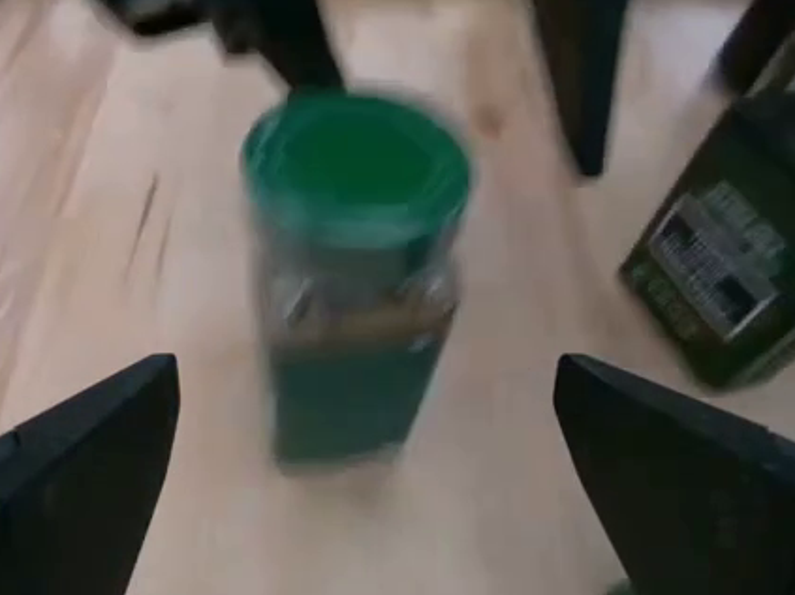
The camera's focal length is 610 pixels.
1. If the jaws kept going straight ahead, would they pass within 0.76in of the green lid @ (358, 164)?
no
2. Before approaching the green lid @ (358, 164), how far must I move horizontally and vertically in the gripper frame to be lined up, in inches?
0.1in to the left and 1.4in up
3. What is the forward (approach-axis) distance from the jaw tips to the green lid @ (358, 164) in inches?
1.0in
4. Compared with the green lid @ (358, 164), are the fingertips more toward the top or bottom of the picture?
bottom
